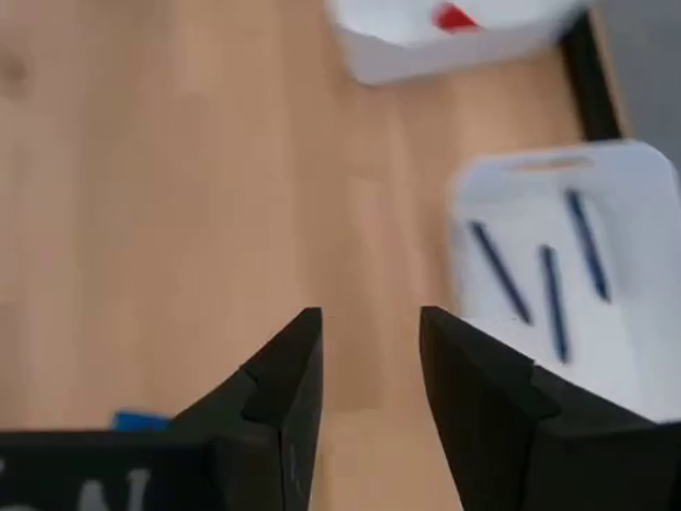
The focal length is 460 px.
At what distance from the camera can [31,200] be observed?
0.399m

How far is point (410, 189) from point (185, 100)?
0.216 metres

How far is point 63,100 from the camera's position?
418 millimetres

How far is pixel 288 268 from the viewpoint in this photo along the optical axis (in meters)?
0.371

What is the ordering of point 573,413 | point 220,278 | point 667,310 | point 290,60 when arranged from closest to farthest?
1. point 573,413
2. point 667,310
3. point 220,278
4. point 290,60

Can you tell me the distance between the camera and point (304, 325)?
0.097 m

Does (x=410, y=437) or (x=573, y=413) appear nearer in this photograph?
(x=573, y=413)

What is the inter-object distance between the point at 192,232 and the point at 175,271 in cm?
3.6

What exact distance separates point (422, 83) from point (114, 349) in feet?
1.112

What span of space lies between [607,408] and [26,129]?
0.497 m

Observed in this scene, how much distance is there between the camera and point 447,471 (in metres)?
0.333

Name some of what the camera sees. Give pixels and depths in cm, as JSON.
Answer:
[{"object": "wider white bin", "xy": [575, 284], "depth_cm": 34.9}]

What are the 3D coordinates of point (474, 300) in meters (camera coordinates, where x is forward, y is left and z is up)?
(0.354, -0.102, -0.034)

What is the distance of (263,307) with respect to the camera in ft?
1.202

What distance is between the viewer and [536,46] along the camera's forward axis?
1.244 feet

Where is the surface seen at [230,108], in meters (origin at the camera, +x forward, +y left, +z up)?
(0.404, 0.097, 0.130)

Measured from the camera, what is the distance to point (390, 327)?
356 mm
